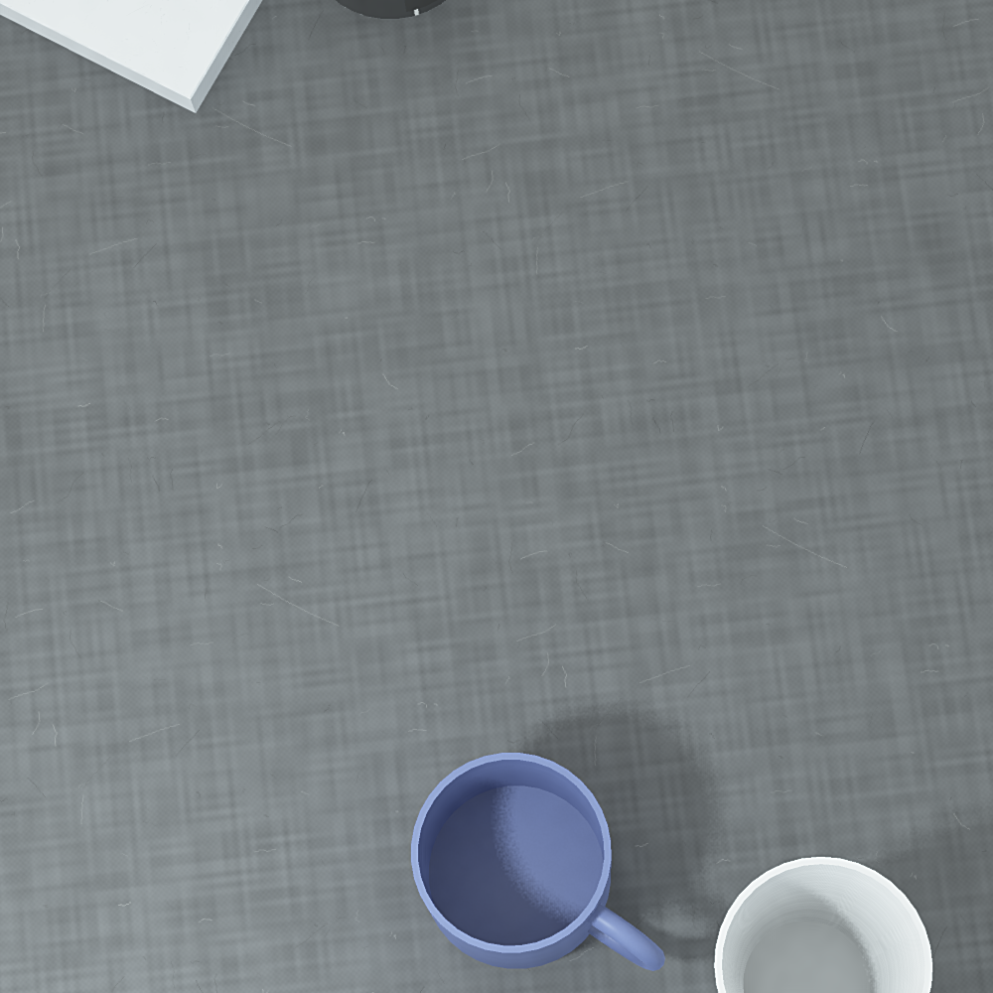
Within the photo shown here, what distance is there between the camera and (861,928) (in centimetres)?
134.9

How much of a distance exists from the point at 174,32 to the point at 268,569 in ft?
0.876

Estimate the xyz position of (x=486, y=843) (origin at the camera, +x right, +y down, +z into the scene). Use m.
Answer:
(-0.005, 0.159, 1.391)

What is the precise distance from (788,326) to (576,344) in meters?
0.102

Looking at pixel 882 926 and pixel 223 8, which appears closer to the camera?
pixel 882 926

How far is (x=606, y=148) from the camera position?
1471mm

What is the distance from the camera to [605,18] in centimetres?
148.7

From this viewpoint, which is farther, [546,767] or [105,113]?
[105,113]

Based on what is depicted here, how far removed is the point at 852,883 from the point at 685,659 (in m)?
0.159

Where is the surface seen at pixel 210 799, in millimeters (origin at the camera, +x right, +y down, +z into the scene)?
(-132, 140, 1404)

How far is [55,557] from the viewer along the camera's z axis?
1.434m

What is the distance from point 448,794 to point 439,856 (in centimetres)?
6.0

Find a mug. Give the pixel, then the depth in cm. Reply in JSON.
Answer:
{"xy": [519, 865], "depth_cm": 138.8}

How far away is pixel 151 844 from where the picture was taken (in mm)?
1400

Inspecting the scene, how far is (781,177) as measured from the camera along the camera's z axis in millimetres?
1465

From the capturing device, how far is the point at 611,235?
1.461 metres

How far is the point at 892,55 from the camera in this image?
1.477 m

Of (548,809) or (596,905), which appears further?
(548,809)
